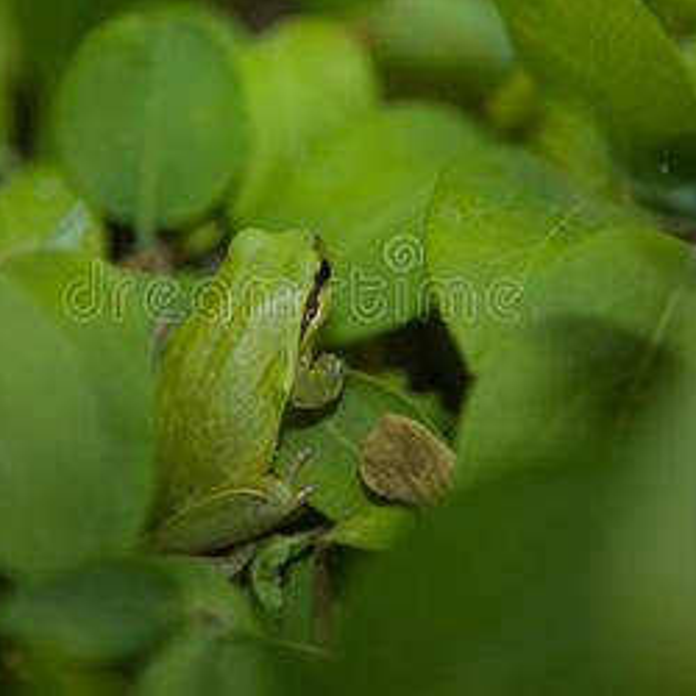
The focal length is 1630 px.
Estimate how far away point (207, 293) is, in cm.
19.9
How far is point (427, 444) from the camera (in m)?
0.169
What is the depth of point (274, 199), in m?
0.215
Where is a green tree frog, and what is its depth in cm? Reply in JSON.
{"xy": [240, 391], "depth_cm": 19.3}
